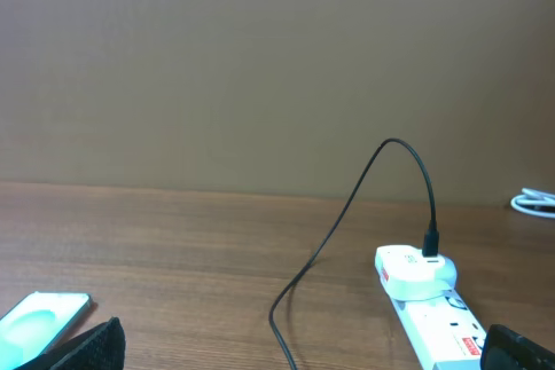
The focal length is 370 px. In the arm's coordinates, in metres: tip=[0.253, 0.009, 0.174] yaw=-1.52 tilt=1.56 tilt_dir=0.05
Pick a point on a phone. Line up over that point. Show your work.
Phone: at (33, 325)
Where the gripper would land: below the picture
Gap right in the picture ~ -0.250 m
Gap up in the picture ~ 0.191 m
Picture right, in the arm's axes = (cos(yaw), sin(yaw)) = (cos(-1.52), sin(-1.52)) = (0.051, -0.999)
Picture up, in the arm's axes = (-sin(yaw), cos(yaw)) = (0.999, 0.051)
Move = gap right * picture right + gap up * picture up = -0.250 * (0.051, -0.999) + 0.191 * (0.999, 0.051) = (0.178, 0.259) m
Goal = tip + move = (0.253, 0.009) + (0.178, 0.259) = (0.431, 0.268) m
Length of the move = sqrt(0.178**2 + 0.259**2) = 0.314 m
Lined up before moving (within 0.02 m)? 0.314 >= 0.02, so no
